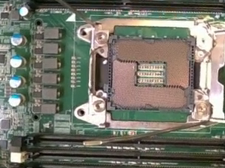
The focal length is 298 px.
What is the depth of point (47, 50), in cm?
20.3
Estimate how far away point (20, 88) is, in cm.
21.0
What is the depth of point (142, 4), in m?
0.204
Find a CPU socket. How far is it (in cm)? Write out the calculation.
Position in the image: (150, 72)
Endpoints: (109, 72), (193, 75)
Apparent span = √((193 − 109)² + (75 − 72)²) = 84 px
Actual span ≈ 5.8 cm
Distance = focal length × actual span ÷ apparent span = 298 × 5.8 ÷ 84 = 20.6 cm
